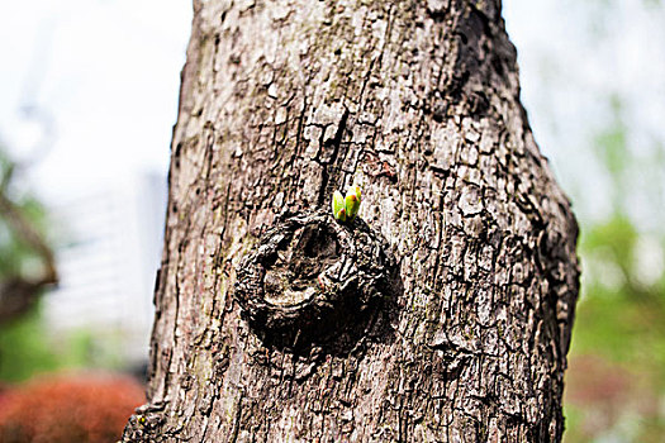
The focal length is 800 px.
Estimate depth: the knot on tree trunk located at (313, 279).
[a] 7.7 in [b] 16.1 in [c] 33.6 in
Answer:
b
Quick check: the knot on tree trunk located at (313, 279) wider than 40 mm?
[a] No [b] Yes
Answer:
b
